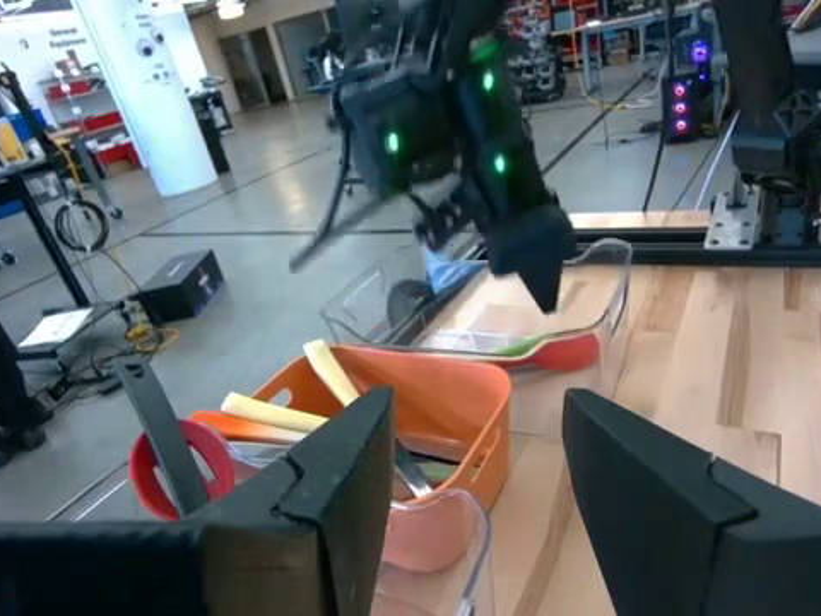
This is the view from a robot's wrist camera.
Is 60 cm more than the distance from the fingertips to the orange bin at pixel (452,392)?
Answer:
yes
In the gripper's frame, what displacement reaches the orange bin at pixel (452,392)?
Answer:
0.6 cm to the right, 15.4 cm down, 29.5 cm forward
